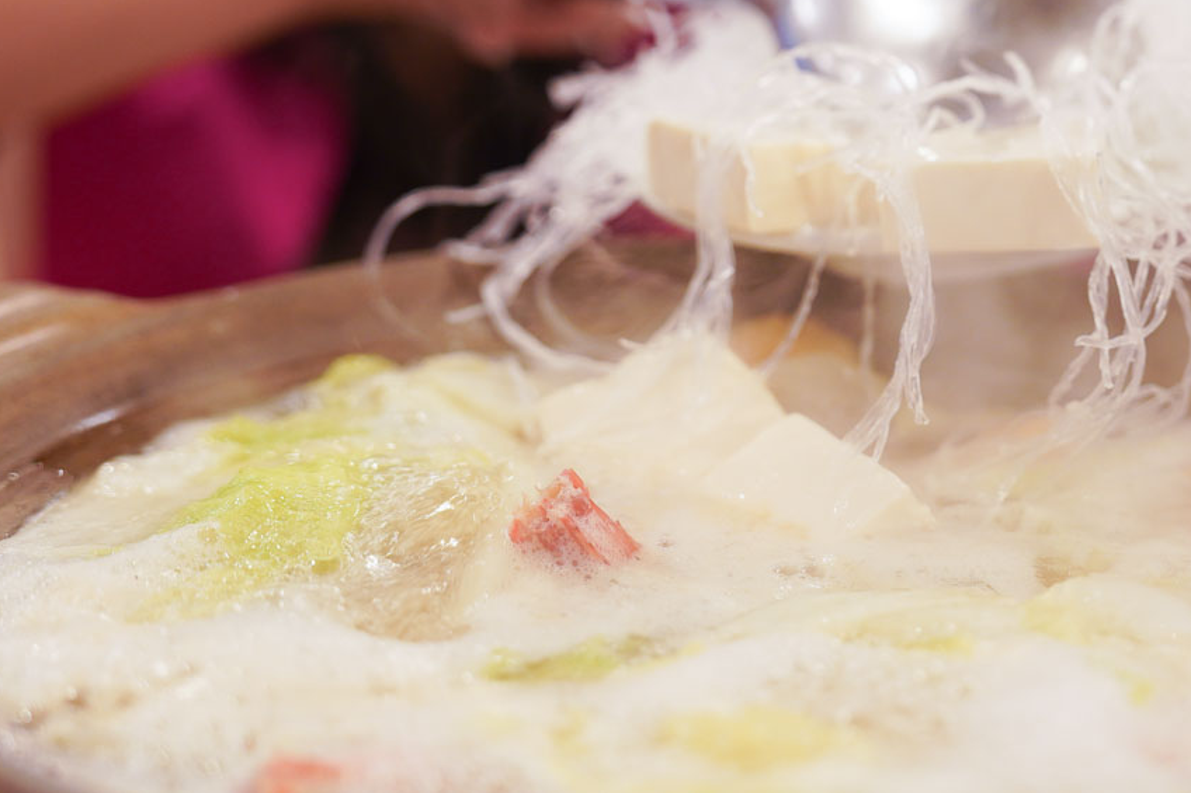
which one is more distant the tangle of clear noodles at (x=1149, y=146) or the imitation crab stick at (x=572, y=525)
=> The tangle of clear noodles
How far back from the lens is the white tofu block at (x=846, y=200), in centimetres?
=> 39.0 cm
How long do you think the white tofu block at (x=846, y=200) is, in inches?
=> 3.3 in
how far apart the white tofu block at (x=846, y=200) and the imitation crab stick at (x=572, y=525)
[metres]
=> 0.088 m
